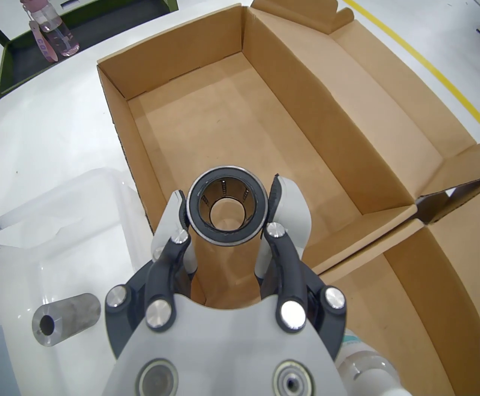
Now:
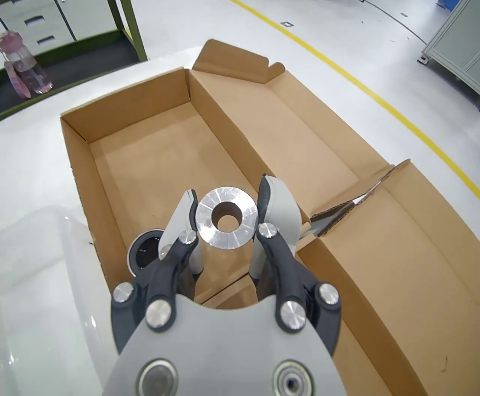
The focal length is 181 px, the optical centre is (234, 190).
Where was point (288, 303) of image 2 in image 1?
on the gripper
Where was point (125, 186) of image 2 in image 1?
[170, 151]
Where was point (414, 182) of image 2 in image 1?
out of view
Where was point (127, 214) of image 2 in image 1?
[175, 182]
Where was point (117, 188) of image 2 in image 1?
[161, 152]
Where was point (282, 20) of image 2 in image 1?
out of view
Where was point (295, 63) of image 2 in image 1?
hidden
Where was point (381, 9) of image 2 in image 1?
out of view
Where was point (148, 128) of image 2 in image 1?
[193, 83]
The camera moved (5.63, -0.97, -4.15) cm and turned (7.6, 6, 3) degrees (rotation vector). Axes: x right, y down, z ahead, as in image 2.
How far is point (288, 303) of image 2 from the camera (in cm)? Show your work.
In image 1: it moves with the camera, so can't triangulate
Depth ≈ 5.8 cm
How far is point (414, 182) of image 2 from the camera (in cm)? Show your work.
In image 1: out of view, so can't triangulate
Depth ≈ 27.5 cm
